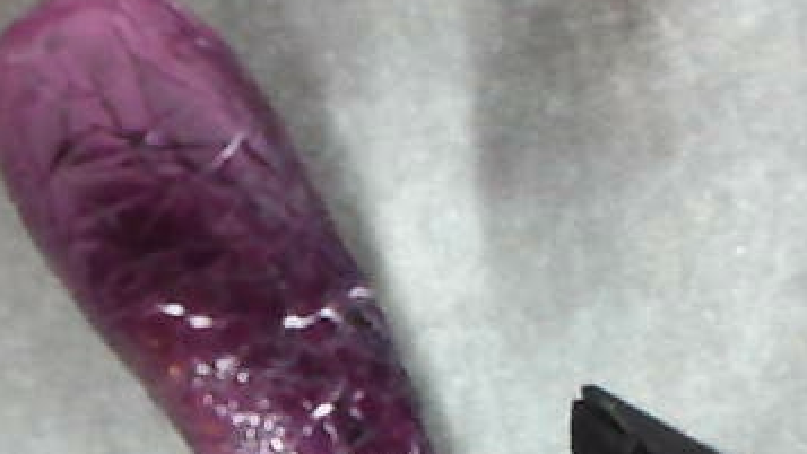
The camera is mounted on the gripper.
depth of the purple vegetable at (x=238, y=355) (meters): 0.141
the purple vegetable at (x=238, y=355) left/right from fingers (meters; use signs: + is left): 0.004
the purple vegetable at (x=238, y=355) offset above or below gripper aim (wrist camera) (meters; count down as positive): -0.005
